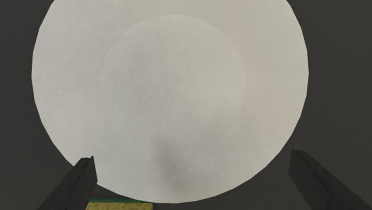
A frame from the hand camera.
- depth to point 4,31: 22.1 centimeters
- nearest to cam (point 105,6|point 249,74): Point 105,6
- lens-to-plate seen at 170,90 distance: 24.9 centimeters
